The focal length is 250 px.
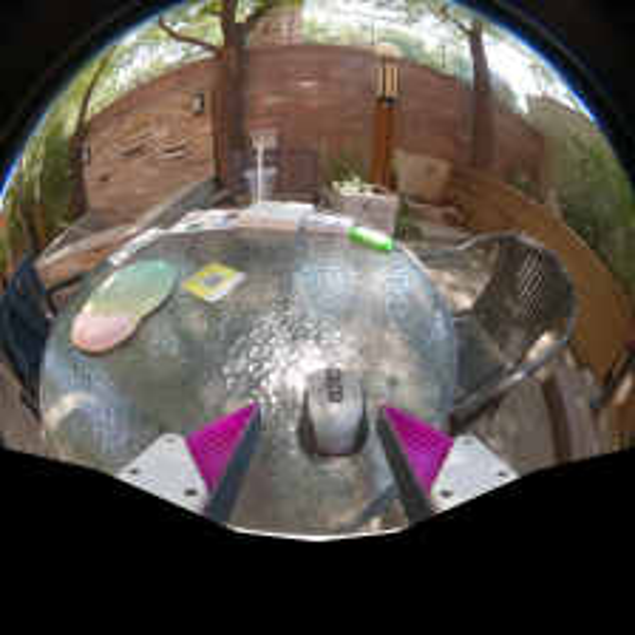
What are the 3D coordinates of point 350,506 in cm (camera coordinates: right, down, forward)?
(2.7, 15.7, 15.9)

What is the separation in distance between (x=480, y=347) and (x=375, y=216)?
4.166ft

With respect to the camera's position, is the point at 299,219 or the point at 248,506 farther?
the point at 299,219

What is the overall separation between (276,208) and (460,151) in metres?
3.882

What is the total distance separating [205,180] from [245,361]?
9.675ft

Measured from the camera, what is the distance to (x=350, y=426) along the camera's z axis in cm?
19.0

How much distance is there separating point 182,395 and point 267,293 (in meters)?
0.191

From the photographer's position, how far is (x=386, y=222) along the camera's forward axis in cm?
174.3

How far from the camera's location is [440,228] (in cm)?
261.6

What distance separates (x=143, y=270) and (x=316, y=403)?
44.5 centimetres

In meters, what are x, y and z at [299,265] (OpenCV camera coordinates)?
(-0.032, -0.088, 0.418)

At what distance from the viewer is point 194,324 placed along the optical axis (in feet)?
1.006

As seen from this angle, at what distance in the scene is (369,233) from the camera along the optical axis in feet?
1.591

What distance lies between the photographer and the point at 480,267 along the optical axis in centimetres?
197.6

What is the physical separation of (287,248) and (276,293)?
0.140 meters

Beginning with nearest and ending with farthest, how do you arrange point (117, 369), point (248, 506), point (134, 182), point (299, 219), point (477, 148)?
point (248, 506) < point (117, 369) < point (299, 219) < point (477, 148) < point (134, 182)

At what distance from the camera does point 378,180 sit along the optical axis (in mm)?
2002

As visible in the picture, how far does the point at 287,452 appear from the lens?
19.6 centimetres

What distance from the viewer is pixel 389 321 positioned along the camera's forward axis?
12.77 inches

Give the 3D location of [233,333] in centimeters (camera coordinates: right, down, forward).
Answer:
(-10.5, 2.0, 29.9)

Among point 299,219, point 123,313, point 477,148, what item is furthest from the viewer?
point 477,148

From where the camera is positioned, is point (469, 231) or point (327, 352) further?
point (469, 231)

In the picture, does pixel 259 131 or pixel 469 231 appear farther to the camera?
pixel 469 231
